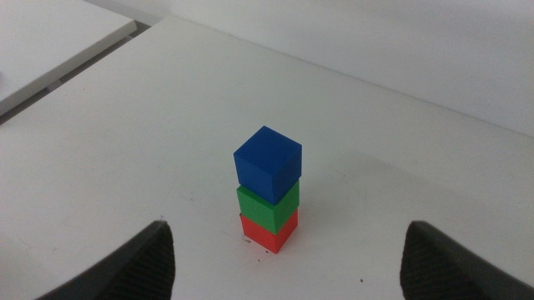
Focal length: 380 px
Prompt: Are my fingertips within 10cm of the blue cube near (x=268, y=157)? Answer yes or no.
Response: no

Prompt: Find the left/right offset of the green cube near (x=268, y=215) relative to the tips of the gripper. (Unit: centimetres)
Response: left 0.7cm

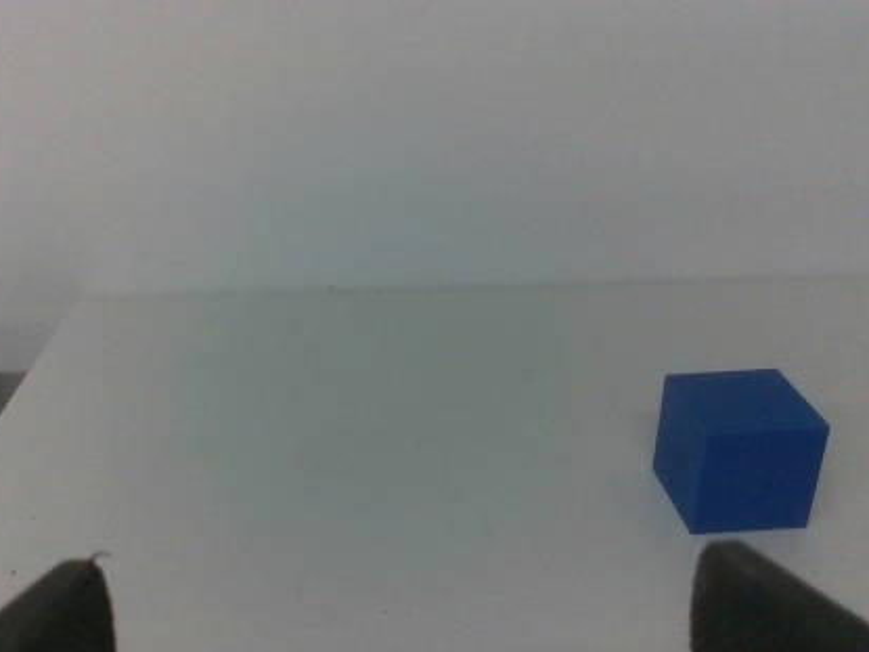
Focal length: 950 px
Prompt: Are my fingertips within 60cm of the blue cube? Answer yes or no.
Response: yes

